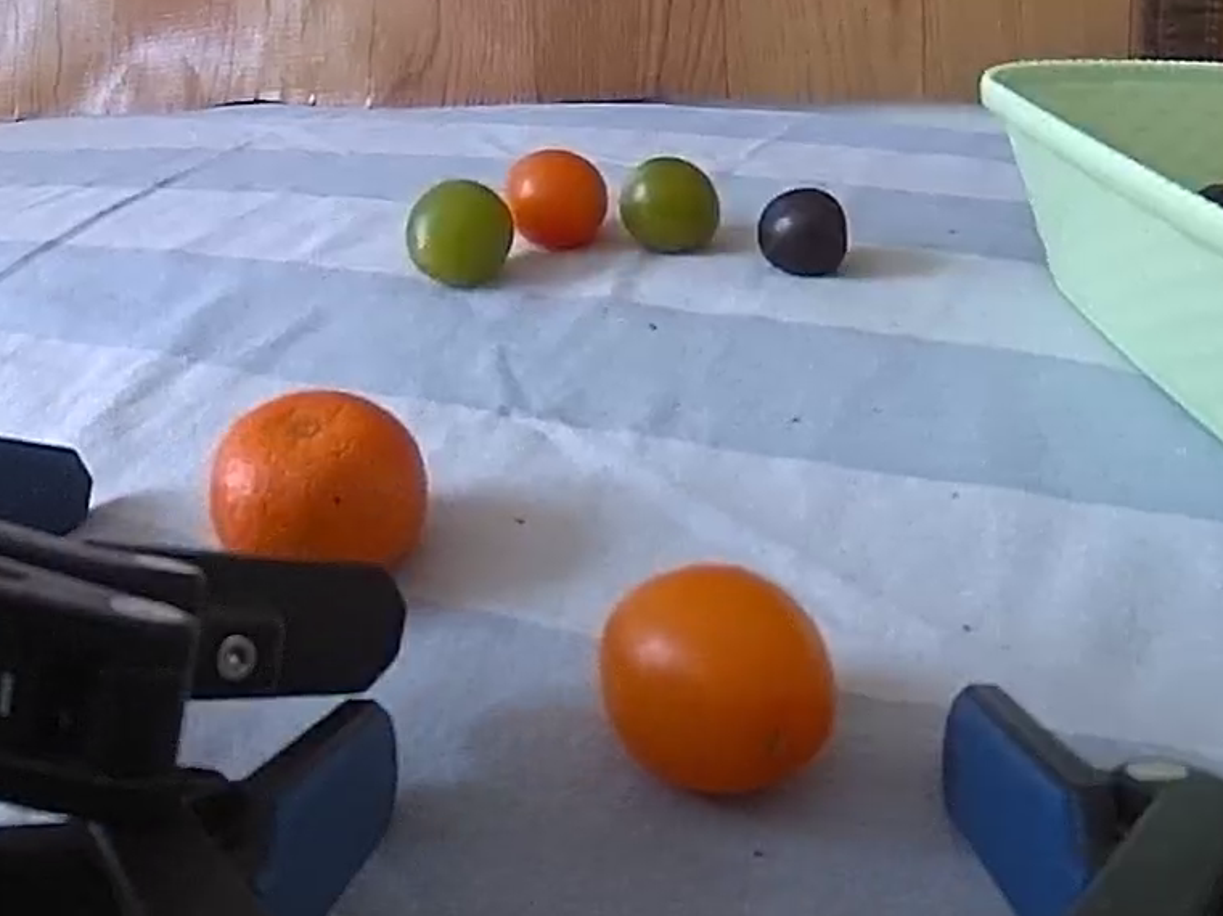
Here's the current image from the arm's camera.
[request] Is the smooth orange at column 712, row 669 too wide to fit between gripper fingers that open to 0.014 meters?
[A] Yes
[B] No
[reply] A
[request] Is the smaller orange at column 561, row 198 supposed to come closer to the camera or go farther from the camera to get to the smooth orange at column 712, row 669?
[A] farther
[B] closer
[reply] B
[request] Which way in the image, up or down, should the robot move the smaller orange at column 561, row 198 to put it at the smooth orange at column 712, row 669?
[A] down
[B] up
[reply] A
